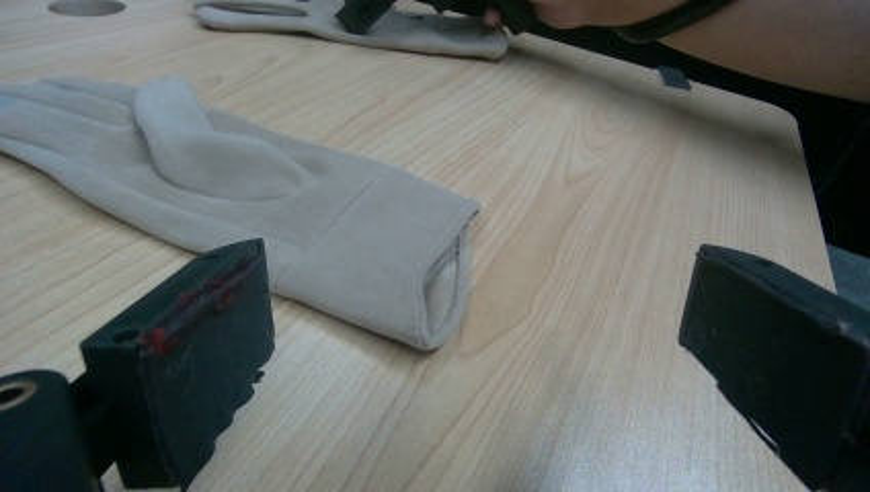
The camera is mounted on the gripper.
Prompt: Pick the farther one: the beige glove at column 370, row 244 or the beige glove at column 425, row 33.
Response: the beige glove at column 425, row 33

